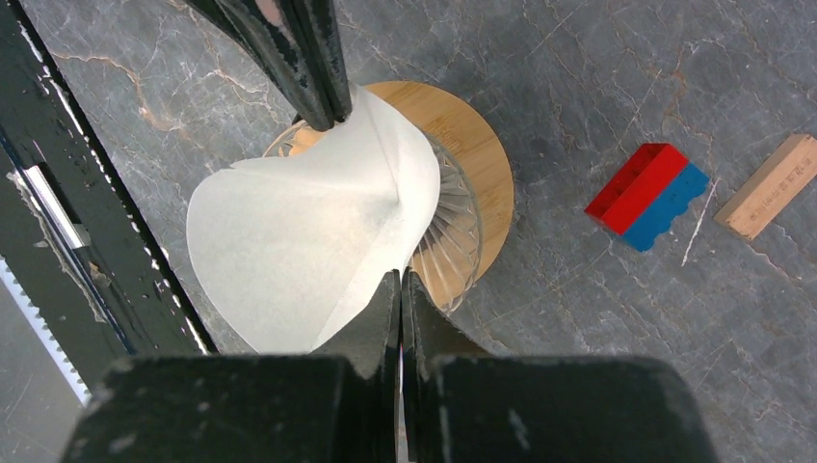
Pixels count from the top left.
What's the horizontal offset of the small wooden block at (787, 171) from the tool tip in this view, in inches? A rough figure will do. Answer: right 10 in
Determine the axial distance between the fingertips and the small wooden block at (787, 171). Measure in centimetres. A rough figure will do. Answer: 13 cm
